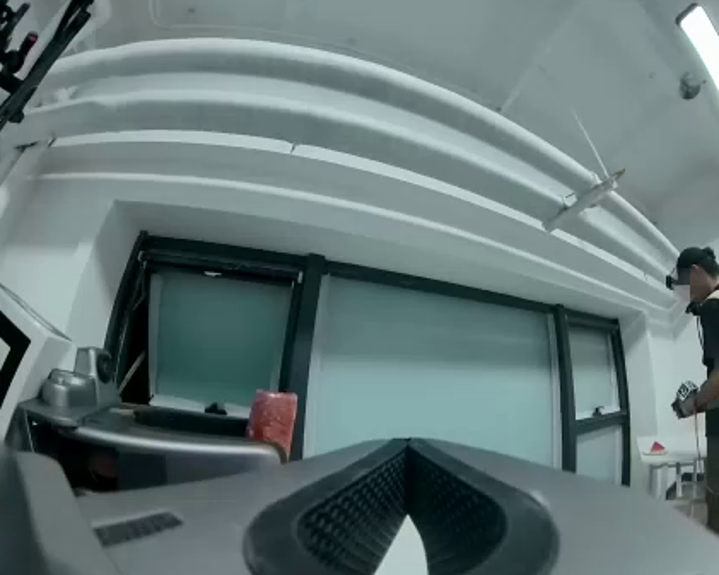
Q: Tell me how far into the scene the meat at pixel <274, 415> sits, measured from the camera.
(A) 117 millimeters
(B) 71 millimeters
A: A
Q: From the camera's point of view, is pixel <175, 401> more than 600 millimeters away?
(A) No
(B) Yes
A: B
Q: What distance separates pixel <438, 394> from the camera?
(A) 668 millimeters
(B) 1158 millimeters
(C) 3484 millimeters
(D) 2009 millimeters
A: B
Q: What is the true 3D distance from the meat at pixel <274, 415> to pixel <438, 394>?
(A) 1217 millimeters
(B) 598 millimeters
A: A
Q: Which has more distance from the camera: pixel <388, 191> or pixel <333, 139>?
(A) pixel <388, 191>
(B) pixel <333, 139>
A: A
